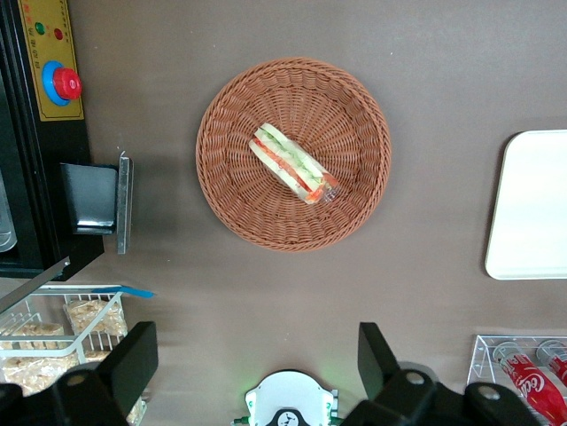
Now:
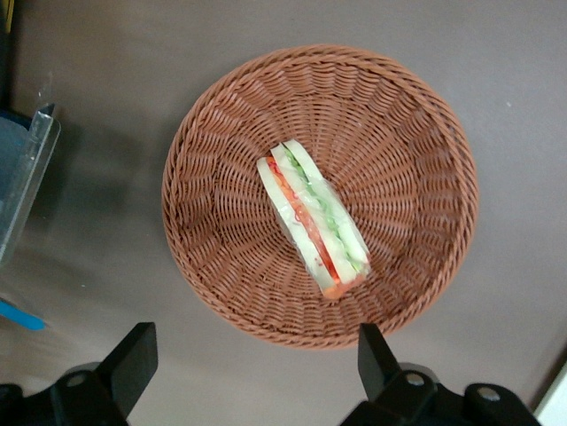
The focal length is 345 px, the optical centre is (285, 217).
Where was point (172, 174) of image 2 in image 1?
[202, 167]
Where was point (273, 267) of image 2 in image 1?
[281, 206]
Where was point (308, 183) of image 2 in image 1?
[280, 145]
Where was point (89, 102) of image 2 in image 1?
[137, 143]
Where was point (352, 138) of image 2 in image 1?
[300, 109]
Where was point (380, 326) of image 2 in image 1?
[357, 217]
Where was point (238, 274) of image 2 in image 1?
[261, 218]
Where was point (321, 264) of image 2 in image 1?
[299, 186]
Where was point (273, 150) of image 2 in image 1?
[255, 133]
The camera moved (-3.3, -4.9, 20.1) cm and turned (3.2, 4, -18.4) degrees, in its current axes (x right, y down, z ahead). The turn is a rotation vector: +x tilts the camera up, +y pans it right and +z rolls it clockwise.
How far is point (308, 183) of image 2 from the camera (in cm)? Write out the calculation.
Same point in image 1: (280, 145)
Lens distortion: small
Without the rotation = (280, 145) rotated by (-3.2, -4, 18.4) degrees = (276, 163)
Shift in x = 276 − 308 = -32 px
Pixels from centre = 276 − 285 = -9 px
Depth = (focal length × move right − pixels from centre × move ahead) ÷ shift = (345 × (-3.3) − (-9) × 20.1) ÷ (-32) = (-1138.5 − (-180.9)) ÷ (-32) = -957.6 ÷ (-32) = 29.9 cm
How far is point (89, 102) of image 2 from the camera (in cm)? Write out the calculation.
Same point in image 1: (137, 143)
Lens distortion: small
Without the rotation = (137, 143) rotated by (-3.2, -4, 18.4) degrees = (139, 113)
Shift in x = 139 − 89 = 50 px
Pixels from centre = 139 − 285 = -146 px
Depth = (focal length × move right − pixels from centre × move ahead) ÷ shift = (345 × (-3.3) − (-146) × 20.1) ÷ 50 = (-1138.5 − (-2934.6)) ÷ 50 = 1796.1 ÷ 50 = 35.9 cm
